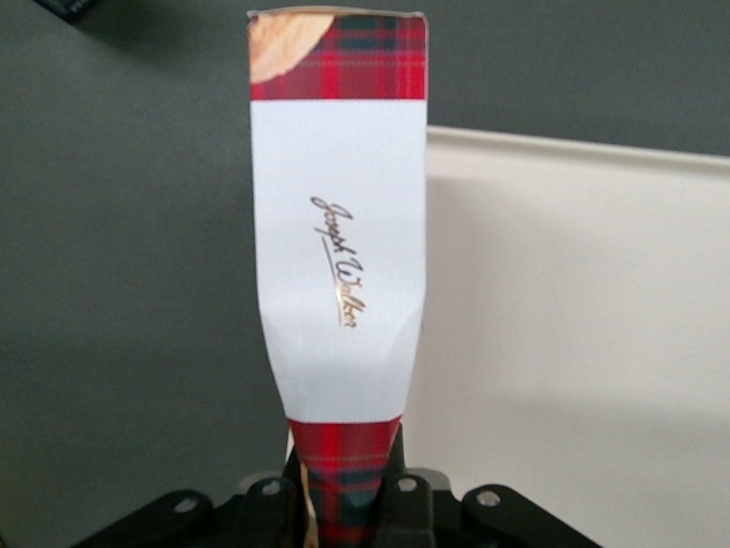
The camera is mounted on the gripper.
(1) Estimate the camera's range to the point at (x=182, y=14). Answer in a sentence.
Solution: From the lens, the point at (x=182, y=14) is about 26.6 cm away.
(2) the depth at the red cookie box? Answer in a sentence. Write 'skip' for anything that's not in the picture.
Solution: Judging by eye, the red cookie box is 11.6 cm from the camera.
(3) Tell me the distance between the point at (x=502, y=105) and the point at (x=473, y=312). Answer in a sentence.
Solution: The point at (x=502, y=105) and the point at (x=473, y=312) are 11.0 cm apart.
